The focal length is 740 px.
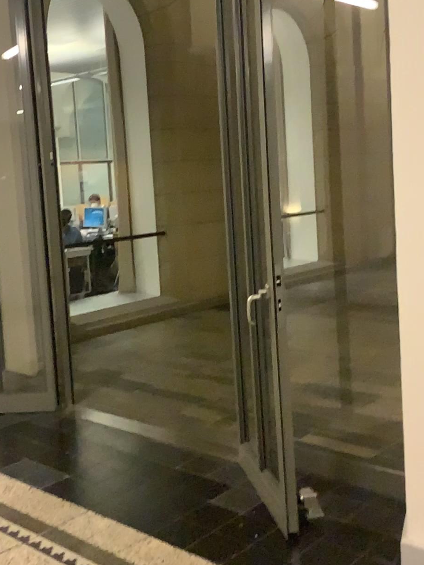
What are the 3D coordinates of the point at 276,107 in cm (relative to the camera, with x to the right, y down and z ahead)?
(26, -71, 297)

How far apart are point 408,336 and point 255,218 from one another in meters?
0.77

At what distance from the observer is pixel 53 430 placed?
180 inches

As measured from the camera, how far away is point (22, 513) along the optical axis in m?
3.47

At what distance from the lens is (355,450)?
4038mm

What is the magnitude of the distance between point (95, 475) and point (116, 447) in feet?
1.24

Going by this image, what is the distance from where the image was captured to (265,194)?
3.03 meters

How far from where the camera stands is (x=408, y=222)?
271 centimetres

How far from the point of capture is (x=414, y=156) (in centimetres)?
266

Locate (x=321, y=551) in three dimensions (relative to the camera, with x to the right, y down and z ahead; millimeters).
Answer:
(432, 1070, 3048)

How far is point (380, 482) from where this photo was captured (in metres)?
3.63

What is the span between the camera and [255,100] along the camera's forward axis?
117 inches

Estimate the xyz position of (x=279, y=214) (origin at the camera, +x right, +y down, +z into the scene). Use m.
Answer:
(0.28, -0.28, 3.09)

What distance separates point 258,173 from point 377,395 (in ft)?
7.95

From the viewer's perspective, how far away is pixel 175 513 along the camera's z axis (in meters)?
3.42
